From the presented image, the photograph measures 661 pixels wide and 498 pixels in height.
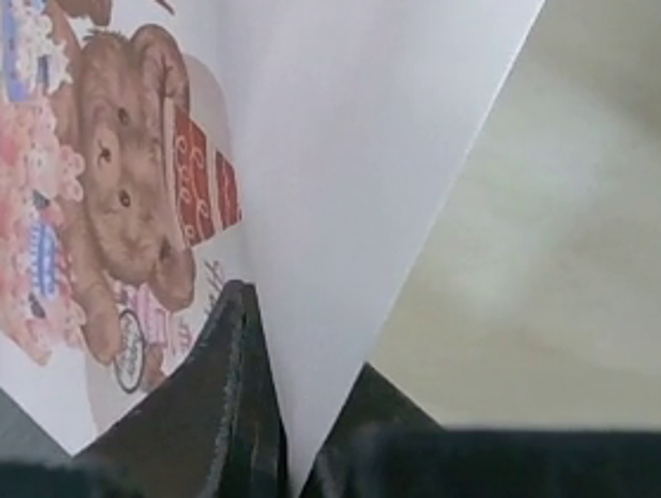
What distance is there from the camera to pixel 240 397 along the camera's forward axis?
0.097 meters

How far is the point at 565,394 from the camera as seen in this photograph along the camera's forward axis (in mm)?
266

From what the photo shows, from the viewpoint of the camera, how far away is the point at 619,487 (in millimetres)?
35

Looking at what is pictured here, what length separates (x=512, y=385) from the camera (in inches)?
10.34

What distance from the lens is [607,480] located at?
0.116 feet

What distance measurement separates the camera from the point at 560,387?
0.868 feet

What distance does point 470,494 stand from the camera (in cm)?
3.5
